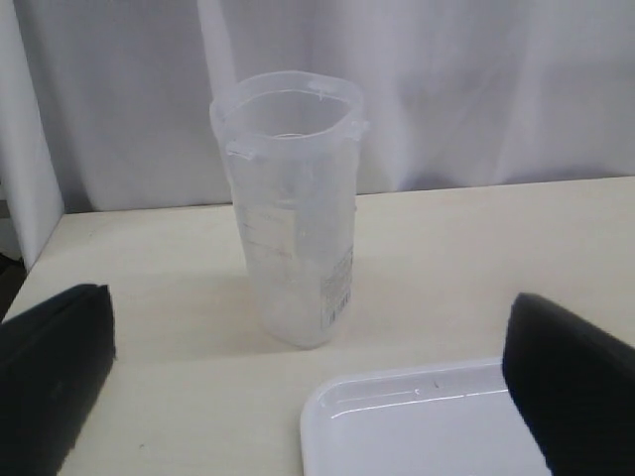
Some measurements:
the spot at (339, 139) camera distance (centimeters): 24
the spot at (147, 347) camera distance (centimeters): 34
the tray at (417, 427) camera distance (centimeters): 29
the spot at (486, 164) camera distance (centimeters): 47
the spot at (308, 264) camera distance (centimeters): 29
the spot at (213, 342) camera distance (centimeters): 34
